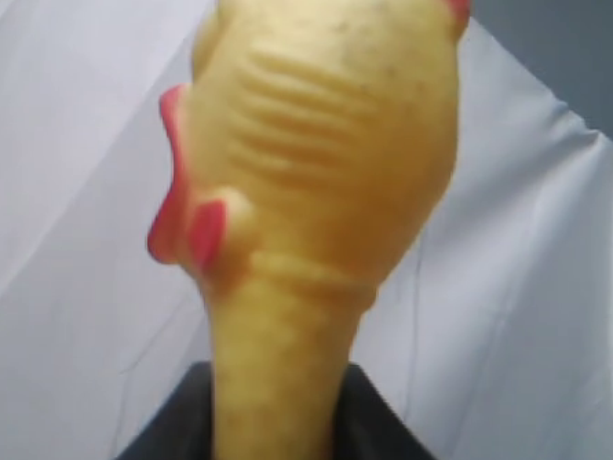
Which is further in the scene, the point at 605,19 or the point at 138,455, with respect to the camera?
the point at 605,19

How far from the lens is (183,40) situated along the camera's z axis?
0.534 meters

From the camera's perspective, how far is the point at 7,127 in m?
0.465

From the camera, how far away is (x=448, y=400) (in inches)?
23.28

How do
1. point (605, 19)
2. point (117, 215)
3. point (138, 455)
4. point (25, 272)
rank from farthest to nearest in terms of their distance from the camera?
point (605, 19) → point (117, 215) → point (25, 272) → point (138, 455)

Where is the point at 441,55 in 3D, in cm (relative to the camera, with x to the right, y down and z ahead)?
(2.0, -2.6, 10.2)

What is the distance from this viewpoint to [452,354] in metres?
0.603

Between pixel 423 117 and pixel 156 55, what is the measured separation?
0.459 meters

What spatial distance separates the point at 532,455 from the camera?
2.037 ft

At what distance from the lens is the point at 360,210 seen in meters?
0.097

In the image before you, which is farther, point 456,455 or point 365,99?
point 456,455

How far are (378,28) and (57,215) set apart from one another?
1.368ft

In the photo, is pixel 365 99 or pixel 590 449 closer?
pixel 365 99

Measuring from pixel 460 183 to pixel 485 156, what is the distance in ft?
0.136

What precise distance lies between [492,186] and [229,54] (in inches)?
23.28

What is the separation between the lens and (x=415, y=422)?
0.572 metres

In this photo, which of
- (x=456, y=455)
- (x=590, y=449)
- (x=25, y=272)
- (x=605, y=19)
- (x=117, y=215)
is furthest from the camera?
(x=605, y=19)

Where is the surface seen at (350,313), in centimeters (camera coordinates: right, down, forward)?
(0.6, 1.2, 10.1)

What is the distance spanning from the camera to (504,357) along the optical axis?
2.061ft

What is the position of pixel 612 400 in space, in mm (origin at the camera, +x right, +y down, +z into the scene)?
(292, 163, 674)

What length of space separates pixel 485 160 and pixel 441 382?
0.216 metres

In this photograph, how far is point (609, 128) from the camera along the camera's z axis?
0.729 meters

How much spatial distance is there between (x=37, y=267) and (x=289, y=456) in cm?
40.9
